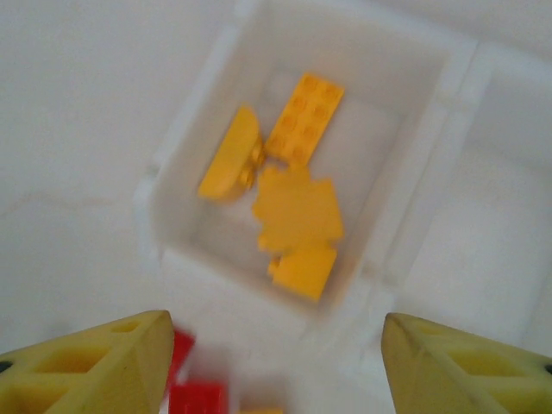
1. Can you tell whether the yellow lego seen at (302, 124) is broader than 3 inches?
no
2. Distance from camera: which is greater, the red lego seen at (191, 397) or the yellow lego seen at (302, 124)?
the yellow lego
3. Using depth, how far is the red lego seen at (191, 397) from the yellow lego seen at (302, 124)? Report lengths in inches.
7.3 inches
4. How long is the yellow lego seen at (302, 124) from one end to the other? Report lengths in inches.
2.5 inches
